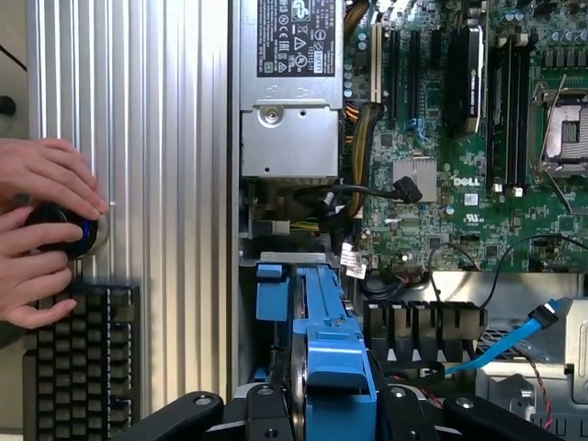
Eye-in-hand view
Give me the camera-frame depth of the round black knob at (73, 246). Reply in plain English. The z-distance from the camera to the round black knob at (73, 246) is 38.4cm.
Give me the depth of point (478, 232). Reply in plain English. The z-distance from the camera to point (478, 232) is 37.5cm.
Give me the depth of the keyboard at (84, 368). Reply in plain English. The z-distance from the camera to the keyboard at (84, 368) is 38.9cm.
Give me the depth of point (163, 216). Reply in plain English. The z-distance from the camera to point (163, 216) is 41.6cm.
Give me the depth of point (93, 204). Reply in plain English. The z-distance from the camera to point (93, 204) is 38.9cm.
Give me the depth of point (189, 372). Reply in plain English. The z-distance from the camera to point (189, 372) is 42.0cm.
